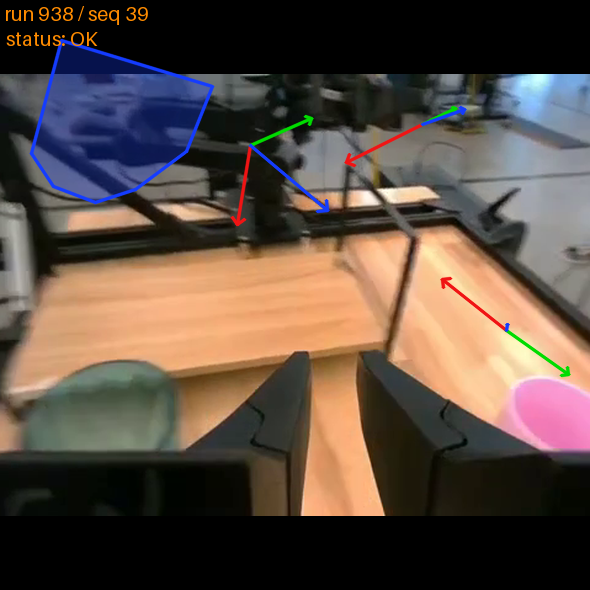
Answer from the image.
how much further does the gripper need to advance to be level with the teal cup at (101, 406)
Approx. 237mm
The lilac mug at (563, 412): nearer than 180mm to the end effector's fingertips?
No
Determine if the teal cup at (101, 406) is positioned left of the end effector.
Yes
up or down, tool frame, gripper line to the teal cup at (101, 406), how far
Down 185mm
